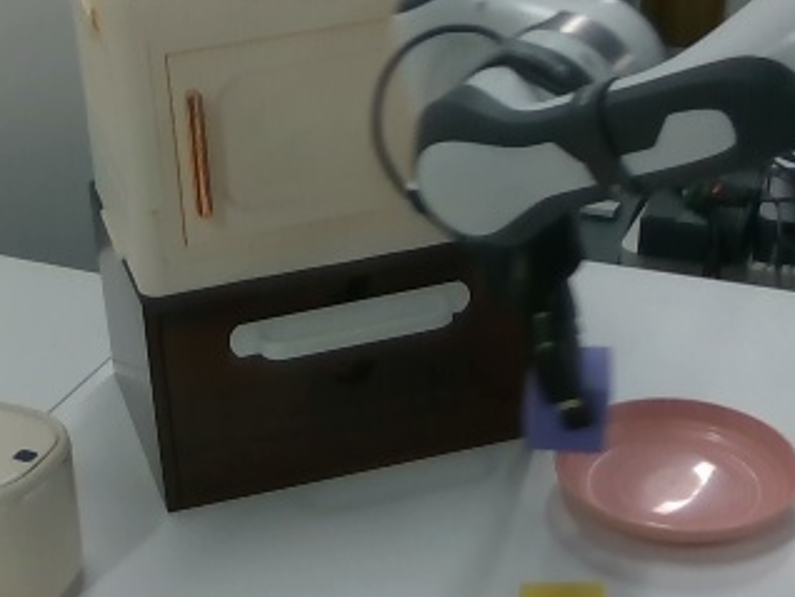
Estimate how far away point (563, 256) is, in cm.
107.0
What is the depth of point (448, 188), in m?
0.910
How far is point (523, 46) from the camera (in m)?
0.928
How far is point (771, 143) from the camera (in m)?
0.779
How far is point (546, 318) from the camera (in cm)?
109.0
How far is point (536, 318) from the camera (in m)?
1.091
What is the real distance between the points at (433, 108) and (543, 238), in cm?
18.5
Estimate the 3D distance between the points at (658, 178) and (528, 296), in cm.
25.8
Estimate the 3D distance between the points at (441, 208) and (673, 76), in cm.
17.5
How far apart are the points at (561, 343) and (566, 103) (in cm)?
25.7
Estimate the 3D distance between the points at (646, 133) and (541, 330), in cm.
28.6
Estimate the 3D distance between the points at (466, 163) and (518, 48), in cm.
9.1
